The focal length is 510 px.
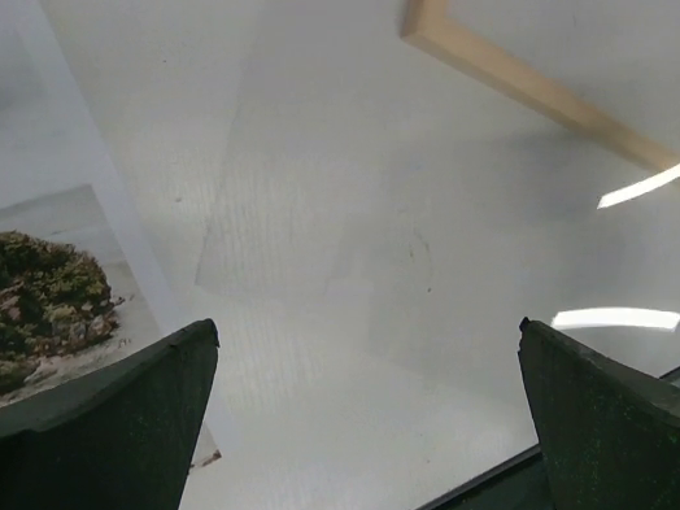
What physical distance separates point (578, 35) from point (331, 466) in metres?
0.445

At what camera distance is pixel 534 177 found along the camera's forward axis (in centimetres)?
46.4

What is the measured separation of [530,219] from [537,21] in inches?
6.90

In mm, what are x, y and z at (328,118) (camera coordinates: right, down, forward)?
(-7, -97, 368)

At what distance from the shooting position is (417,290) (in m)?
0.421

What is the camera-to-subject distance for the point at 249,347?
362mm

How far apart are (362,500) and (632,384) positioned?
0.380m

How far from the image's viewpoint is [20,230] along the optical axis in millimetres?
291

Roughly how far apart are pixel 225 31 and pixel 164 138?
0.257ft

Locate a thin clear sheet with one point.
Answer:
[344, 213]

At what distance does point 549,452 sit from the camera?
0.120m

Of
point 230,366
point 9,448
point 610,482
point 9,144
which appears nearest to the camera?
point 9,448

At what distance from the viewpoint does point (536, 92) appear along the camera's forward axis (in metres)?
0.449

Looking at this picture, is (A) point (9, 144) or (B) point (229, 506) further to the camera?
(B) point (229, 506)

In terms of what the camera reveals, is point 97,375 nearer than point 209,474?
Yes

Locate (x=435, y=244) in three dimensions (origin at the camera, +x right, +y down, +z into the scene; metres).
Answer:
(0.080, -0.009, 0.423)

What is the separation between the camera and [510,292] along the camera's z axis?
18.46 inches

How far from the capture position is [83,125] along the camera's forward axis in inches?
11.76
